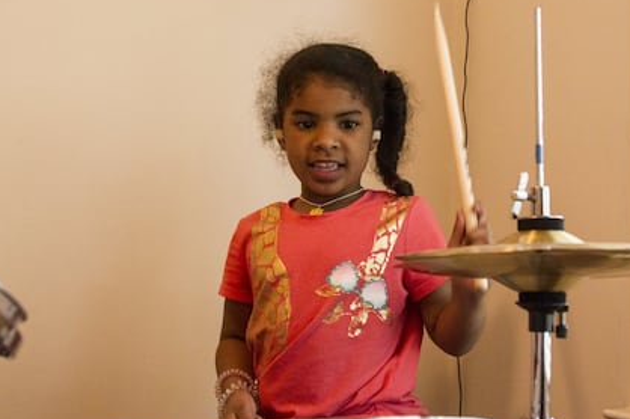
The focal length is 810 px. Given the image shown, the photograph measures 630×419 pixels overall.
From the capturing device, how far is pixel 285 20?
1.46m

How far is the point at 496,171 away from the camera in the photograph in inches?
57.0

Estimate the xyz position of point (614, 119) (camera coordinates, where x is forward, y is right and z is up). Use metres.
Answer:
(1.14, 0.43, 0.13)

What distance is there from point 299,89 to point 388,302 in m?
0.32

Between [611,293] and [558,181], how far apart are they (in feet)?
0.68

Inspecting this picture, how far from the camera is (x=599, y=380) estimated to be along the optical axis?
114 cm

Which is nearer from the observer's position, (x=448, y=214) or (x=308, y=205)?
(x=308, y=205)

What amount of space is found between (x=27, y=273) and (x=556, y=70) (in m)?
0.89

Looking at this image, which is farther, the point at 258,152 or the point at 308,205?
the point at 258,152

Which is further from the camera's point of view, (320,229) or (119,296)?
(119,296)

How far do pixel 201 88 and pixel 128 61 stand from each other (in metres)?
0.13

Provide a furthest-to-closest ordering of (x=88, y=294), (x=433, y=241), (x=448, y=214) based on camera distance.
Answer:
(x=448, y=214), (x=88, y=294), (x=433, y=241)

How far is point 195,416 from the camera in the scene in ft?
4.45

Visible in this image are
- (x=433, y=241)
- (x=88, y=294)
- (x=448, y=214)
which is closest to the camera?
(x=433, y=241)

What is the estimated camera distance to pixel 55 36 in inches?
51.6

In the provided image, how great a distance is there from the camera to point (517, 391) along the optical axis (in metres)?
1.34

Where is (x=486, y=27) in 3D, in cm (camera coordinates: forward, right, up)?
(150, 32, 34)

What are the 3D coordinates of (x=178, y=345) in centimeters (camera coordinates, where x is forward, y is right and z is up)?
(136, -23, -23)

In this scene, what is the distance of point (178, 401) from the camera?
1.35 meters

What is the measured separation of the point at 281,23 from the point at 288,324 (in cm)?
62

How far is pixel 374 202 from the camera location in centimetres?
114

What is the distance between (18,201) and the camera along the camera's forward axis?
1275 mm

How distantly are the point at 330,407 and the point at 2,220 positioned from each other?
1.99ft
